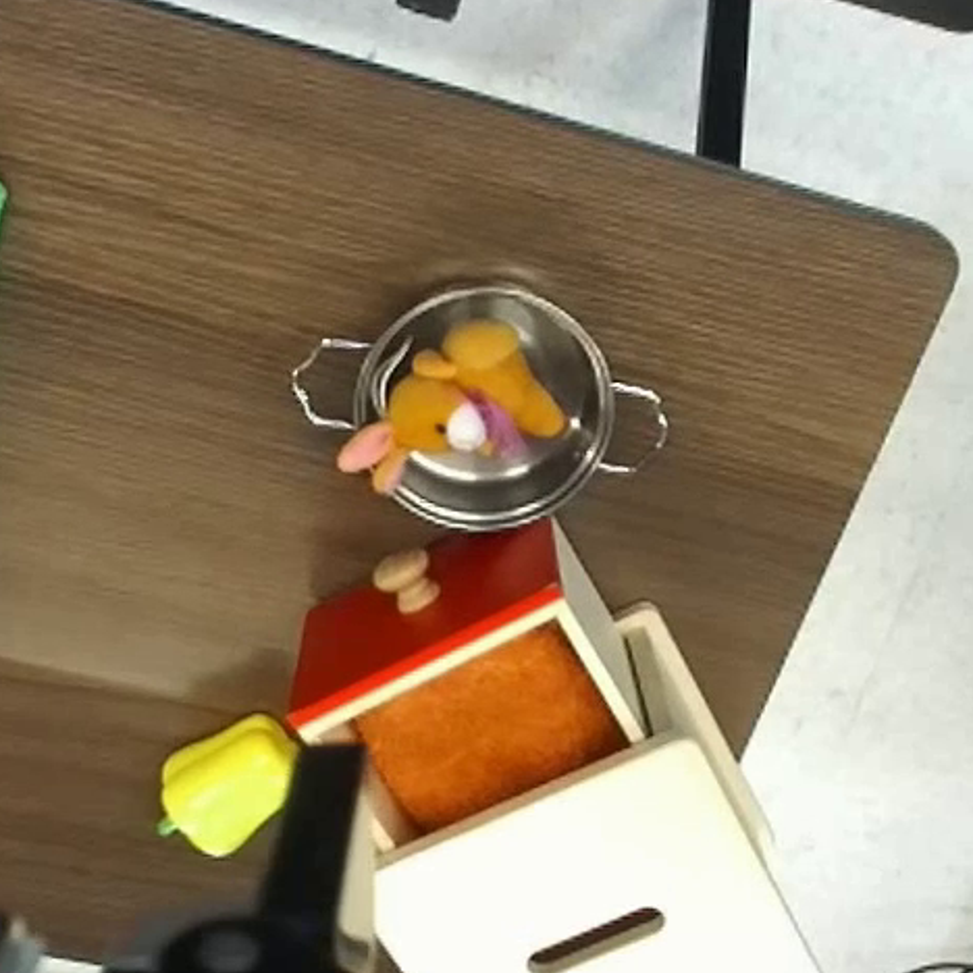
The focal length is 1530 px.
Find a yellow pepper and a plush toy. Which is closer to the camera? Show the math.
Yellow pepper: pixel (233, 770), depth ≈ 65.6 cm
Plush toy: pixel (475, 406), depth ≈ 55.4 cm
Depths: 55.4 < 65.6
Answer: plush toy
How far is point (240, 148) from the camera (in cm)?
55.1
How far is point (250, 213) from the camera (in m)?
0.563
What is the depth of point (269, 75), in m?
0.539
